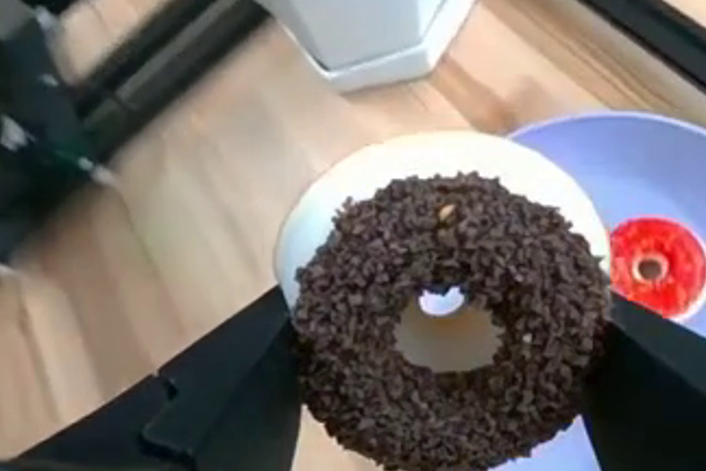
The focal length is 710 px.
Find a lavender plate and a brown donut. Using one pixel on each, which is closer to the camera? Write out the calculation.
Lavender plate: pixel (654, 166), depth ≈ 33.5 cm
Brown donut: pixel (445, 232), depth ≈ 8.6 cm
Comparison: 8.6 < 33.5
Closer: brown donut
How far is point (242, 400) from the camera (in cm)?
7.2
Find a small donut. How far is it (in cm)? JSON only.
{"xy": [659, 251], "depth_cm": 31.4}
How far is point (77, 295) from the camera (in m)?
0.481
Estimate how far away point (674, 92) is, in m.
0.361
